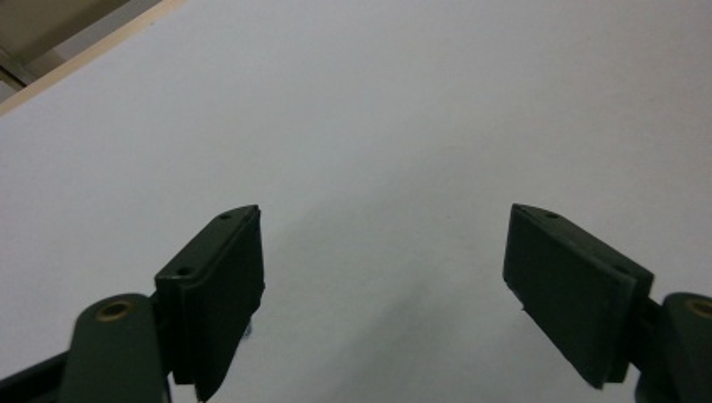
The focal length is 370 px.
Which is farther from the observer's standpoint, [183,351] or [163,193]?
[163,193]

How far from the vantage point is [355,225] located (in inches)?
6.42

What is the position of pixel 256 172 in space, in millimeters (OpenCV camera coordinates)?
(-54, -16, 197)

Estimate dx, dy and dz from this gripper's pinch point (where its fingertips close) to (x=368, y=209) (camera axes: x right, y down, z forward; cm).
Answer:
(-0.4, -0.4, 5.2)

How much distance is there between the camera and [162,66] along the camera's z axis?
0.28m

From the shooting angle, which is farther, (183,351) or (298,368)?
(298,368)

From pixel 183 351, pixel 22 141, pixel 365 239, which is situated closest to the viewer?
pixel 183 351

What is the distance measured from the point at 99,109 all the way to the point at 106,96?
0.02 meters

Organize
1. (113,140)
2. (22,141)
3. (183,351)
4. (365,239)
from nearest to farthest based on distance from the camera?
(183,351), (365,239), (113,140), (22,141)

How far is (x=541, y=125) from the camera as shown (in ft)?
0.54

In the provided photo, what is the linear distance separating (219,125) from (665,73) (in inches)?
9.20

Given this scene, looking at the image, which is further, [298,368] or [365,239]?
[365,239]

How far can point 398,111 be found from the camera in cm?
19.3

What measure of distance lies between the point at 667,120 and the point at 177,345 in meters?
0.19

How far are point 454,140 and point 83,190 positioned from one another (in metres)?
0.23

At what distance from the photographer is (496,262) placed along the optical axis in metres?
0.14

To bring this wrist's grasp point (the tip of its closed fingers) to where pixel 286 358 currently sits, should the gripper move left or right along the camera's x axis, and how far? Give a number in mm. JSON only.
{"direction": "left", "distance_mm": 36}

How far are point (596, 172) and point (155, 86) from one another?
0.29m

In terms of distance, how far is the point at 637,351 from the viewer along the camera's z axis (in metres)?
0.07

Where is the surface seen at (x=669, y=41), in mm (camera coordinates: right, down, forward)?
(148, -76, 171)

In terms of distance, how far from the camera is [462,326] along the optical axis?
130mm

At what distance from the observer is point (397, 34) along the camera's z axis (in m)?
0.23

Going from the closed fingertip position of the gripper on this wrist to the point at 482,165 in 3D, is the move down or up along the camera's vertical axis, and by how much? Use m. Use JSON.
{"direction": "up", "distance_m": 0.024}

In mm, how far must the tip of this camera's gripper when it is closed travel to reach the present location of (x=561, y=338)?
54

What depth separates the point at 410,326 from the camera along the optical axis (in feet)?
0.44

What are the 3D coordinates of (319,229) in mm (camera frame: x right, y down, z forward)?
(-17, 12, 167)

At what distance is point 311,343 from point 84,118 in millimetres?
259
